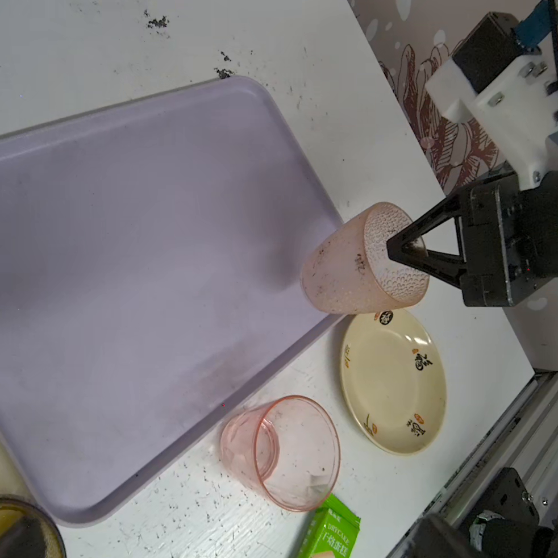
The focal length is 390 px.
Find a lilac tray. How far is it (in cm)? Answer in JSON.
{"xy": [98, 265], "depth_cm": 31.9}
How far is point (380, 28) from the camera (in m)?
0.61
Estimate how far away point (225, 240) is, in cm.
37.8
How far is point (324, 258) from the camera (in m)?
0.31
